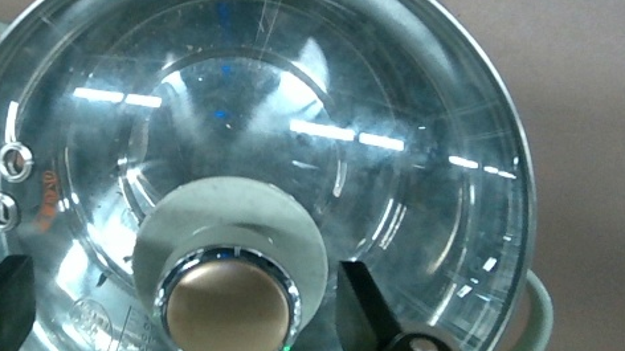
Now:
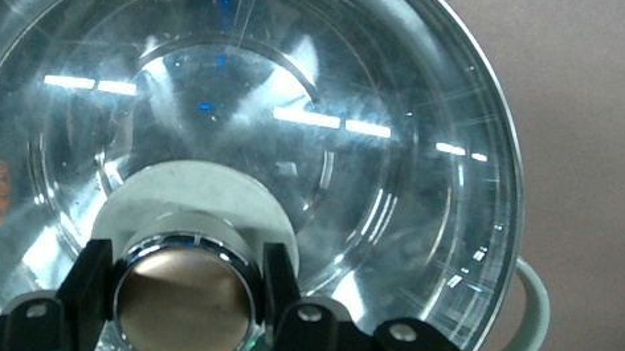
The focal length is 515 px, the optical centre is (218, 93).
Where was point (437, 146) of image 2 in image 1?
[450, 159]
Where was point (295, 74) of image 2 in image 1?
[313, 88]
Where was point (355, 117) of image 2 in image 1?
[369, 130]
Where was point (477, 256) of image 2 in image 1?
[487, 266]
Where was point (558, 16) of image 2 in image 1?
[562, 33]
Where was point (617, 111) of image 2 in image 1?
[617, 126]
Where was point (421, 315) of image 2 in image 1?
[432, 320]
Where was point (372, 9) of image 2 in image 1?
[392, 32]
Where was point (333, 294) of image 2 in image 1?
hidden
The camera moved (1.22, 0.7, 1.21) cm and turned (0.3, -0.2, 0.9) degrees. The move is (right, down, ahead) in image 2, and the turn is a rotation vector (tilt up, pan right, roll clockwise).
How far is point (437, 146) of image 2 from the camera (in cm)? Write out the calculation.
Same point in image 1: (450, 159)
Lens distortion: small
With the camera's turn undone = (450, 159) rotated by (-0.3, 0.2, -0.9) degrees = (453, 158)
Parallax in x = 453 - 437 = 16 px
Pixels from centre = 453 - 218 = 235 px
Depth = (focal length * move right - pixels from centre * move ahead) / parallax = (515 * 1.22 - 235 * 1.21) / 16 = (628.3 - 284.35) / 16 = 343.95 / 16 = 21.5 cm
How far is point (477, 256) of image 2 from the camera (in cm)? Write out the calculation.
Same point in image 1: (487, 266)
Lens distortion: small
With the camera's turn undone = (487, 266) rotated by (-0.3, 0.2, -0.9) degrees = (492, 265)
Parallax in x = 492 - 477 = 15 px
Pixels from centre = 492 - 218 = 274 px
Depth = (focal length * move right - pixels from centre * move ahead) / parallax = (515 * 1.22 - 274 * 1.21) / 15 = (628.3 - 331.54) / 15 = 296.76 / 15 = 19.8 cm
